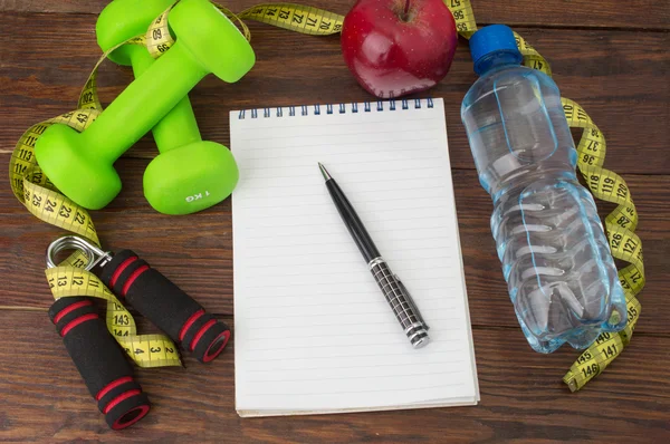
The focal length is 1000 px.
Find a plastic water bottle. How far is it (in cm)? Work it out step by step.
Position in the image: (539, 201)
Opposite edges: (486, 27), (582, 346)
Size in pixels = √((582 - 486)² + (346 - 27)²) = 333 px
True size ≈ 22.6 cm
Distance from the camera = focal length · true size / size in pixels = 1000 · 22.6 / 333 = 67.9 cm
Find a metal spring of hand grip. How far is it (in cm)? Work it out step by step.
Position in the image: (79, 245)
Opposite edges: (48, 247), (111, 256)
Size in pixels = √((111 - 48)² + (256 - 247)²) = 64 px
True size ≈ 4.2 cm
Distance from the camera = focal length · true size / size in pixels = 1000 · 4.2 / 64 = 65.6 cm
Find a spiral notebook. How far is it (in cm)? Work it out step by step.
Position in the image: (326, 271)
Opposite edges: (337, 106), (355, 409)
Size in pixels = √((355 - 337)² + (409 - 106)²) = 304 px
True size ≈ 20.2 cm
Distance from the camera = focal length · true size / size in pixels = 1000 · 20.2 / 304 = 66.4 cm
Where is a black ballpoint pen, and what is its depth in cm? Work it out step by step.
Position in the image: (381, 268)
Opposite edges: (318, 165), (426, 344)
Size in pixels = √((426 - 318)² + (344 - 165)²) = 209 px
True size ≈ 13.4 cm
Distance from the camera = focal length · true size / size in pixels = 1000 · 13.4 / 209 = 64.1 cm
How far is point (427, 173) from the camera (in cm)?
68.4
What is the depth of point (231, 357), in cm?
64.3
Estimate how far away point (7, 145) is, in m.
0.69
